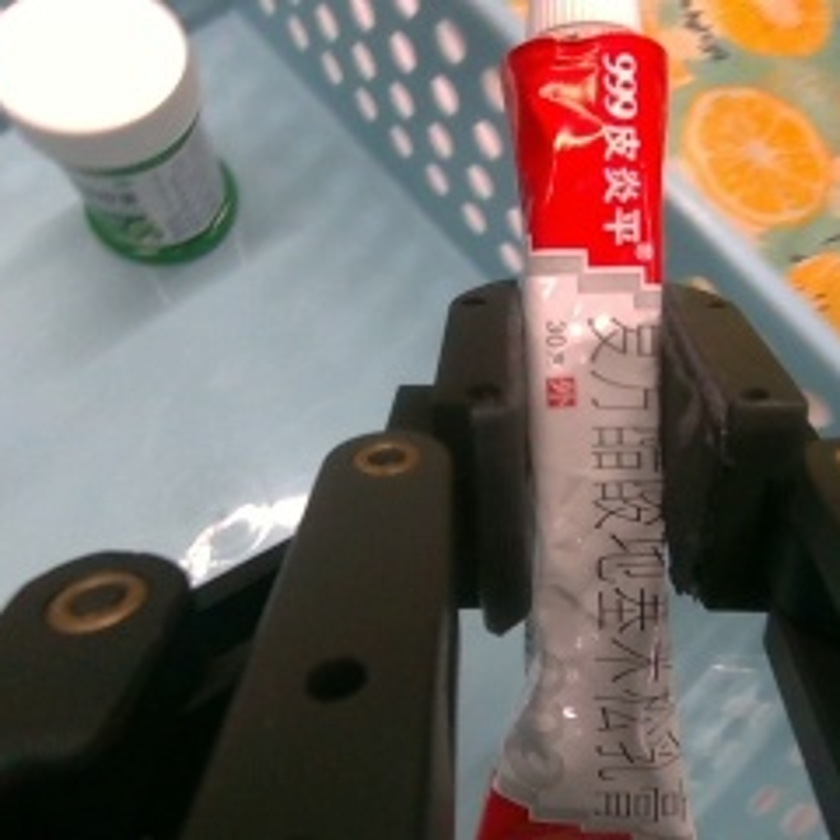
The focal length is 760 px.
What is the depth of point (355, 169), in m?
0.223
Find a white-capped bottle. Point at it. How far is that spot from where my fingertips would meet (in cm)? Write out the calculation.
Where the fingertips would meet: at (568, 386), depth ≈ 10.8 cm
White-capped bottle: at (117, 134), depth ≈ 15.8 cm
Ahead = object depth - fingertip depth = 15.8 - 10.8 = 5.0 cm
Right of the fingertips ≈ -9.2 cm
Down from the fingertips ≈ -5.5 cm
Straight-line distance = sqrt(ahead^2 + right^2 + down^2) = sqrt(5.0^2 + (-9.2)^2 + (-5.5)^2) = 11.8 cm
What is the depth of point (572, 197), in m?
0.086
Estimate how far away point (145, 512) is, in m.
0.187
